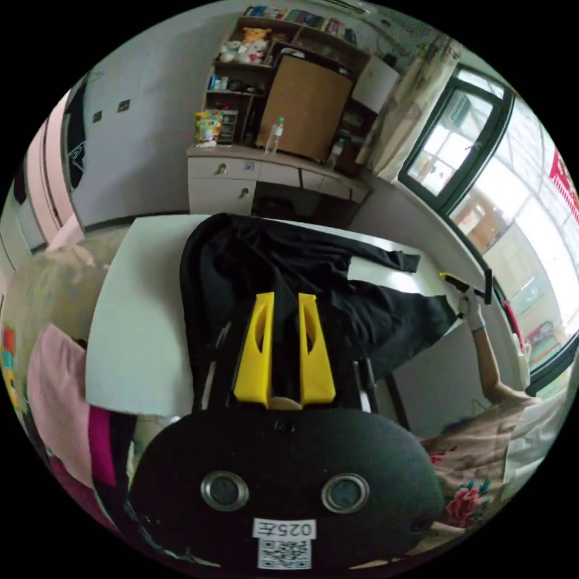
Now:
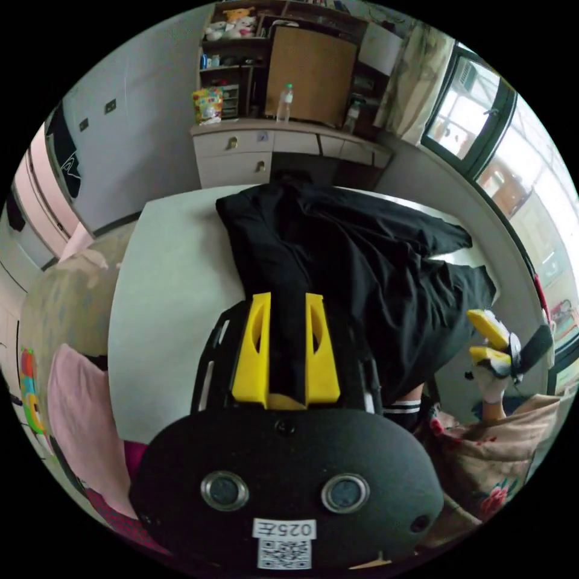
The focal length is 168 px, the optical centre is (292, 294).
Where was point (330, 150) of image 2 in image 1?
[310, 183]
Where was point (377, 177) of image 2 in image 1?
[354, 211]
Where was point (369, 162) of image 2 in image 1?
[346, 197]
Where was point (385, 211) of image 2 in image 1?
[332, 246]
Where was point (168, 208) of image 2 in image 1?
[153, 230]
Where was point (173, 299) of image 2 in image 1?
[147, 303]
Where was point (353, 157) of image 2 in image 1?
[332, 191]
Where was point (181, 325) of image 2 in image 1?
[150, 322]
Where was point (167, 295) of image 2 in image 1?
[143, 299]
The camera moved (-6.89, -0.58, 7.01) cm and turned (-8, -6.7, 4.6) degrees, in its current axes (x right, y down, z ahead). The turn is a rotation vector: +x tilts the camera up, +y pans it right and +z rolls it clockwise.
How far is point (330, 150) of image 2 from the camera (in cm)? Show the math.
In image 1: (310, 183)
Lens distortion: too large to triangulate
Depth ≈ 80.3 cm
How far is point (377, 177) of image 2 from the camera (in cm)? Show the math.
In image 1: (354, 211)
Lens distortion: too large to triangulate
Depth ≈ 104.8 cm
